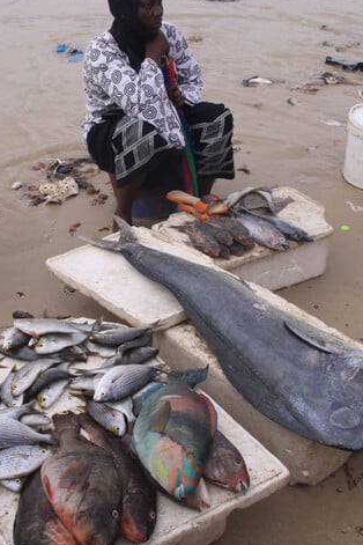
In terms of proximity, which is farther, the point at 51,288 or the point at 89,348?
the point at 51,288

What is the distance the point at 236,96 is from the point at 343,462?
526cm

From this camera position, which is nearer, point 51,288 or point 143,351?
point 143,351

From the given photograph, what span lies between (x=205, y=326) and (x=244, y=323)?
0.77 ft

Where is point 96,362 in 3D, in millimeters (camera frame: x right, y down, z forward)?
(-424, 449, 3551)

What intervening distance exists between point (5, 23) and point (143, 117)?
584cm

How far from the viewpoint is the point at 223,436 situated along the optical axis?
2972 mm

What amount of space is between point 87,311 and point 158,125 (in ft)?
4.46

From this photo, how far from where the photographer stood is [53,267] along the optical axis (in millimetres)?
4344

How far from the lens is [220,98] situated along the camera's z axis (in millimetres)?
7765

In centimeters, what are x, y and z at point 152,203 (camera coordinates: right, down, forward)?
(-23, -54, 552)

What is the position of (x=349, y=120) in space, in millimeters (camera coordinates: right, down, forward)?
(1409, -1270, 5966)

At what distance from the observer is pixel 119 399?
3.18 meters

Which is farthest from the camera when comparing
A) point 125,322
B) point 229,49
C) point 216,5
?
point 216,5

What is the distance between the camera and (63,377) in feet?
11.0

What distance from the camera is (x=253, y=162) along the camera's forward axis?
6597 mm

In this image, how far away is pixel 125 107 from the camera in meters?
4.84

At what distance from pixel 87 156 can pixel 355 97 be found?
3.20 metres

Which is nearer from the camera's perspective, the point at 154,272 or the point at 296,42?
the point at 154,272

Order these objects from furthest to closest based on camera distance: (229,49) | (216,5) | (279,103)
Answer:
(216,5), (229,49), (279,103)

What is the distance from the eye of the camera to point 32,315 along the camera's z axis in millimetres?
4485

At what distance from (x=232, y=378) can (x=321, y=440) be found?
537 mm

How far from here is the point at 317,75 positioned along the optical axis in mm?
8354
